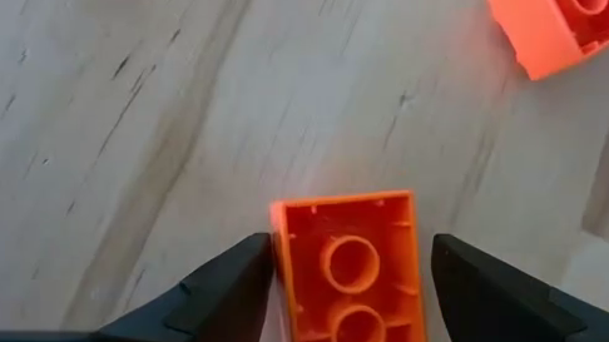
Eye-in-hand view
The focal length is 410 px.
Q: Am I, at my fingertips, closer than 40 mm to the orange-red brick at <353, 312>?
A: yep
